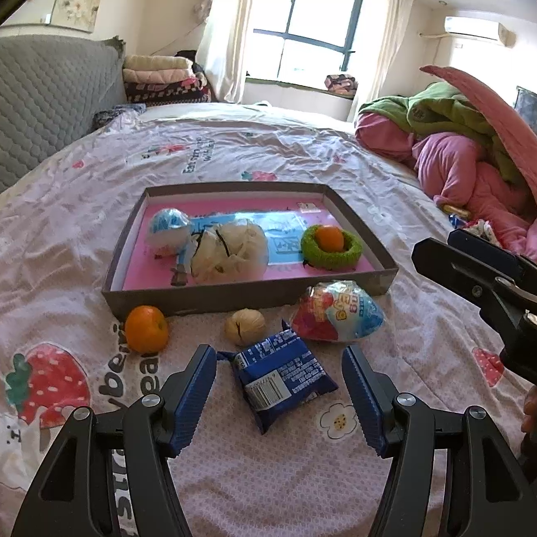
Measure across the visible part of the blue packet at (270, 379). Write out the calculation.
True size ≈ 5.8 cm
Edges: (243, 396), (313, 354)
Size in pixels = √((313 − 243)² + (396 − 354)²) = 82 px
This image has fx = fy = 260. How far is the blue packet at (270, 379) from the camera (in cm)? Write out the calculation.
Depth = focal length × true size ÷ size in pixels = 260 × 5.8 ÷ 82 = 18.4 cm
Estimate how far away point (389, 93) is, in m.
2.248
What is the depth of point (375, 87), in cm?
212.0
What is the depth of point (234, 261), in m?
0.234
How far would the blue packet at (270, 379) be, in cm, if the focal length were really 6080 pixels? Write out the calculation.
Depth = focal length × true size ÷ size in pixels = 6080 × 5.8 ÷ 82 = 430.0 cm
